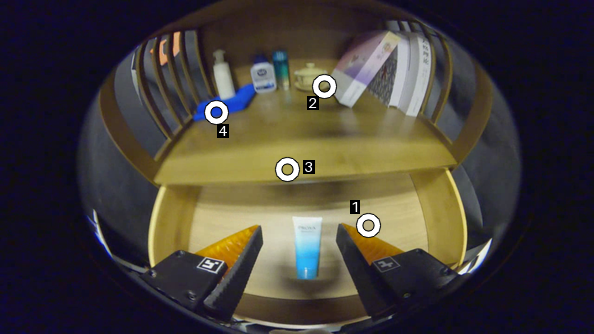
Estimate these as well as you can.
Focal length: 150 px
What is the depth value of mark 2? 32.0 cm
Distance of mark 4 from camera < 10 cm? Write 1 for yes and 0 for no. 0
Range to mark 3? 14.2 cm
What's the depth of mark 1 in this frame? 22.9 cm
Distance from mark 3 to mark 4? 24.9 cm
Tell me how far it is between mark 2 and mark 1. 37.2 cm
